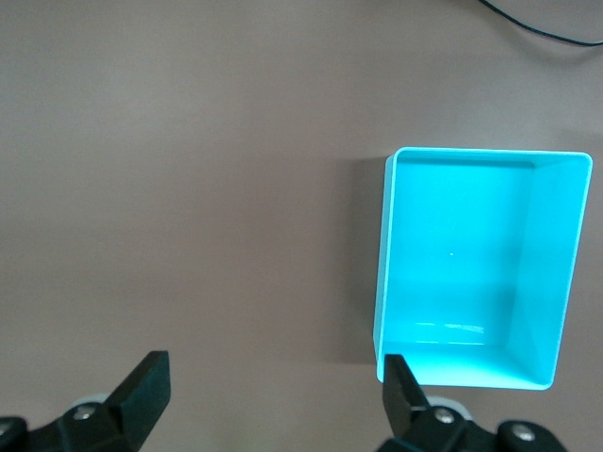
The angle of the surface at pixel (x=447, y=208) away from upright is 90°.
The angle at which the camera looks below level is 79°.
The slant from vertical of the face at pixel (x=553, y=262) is 1°.
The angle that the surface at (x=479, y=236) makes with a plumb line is 90°.
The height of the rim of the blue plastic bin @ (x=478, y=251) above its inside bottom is 9.6 centimeters.
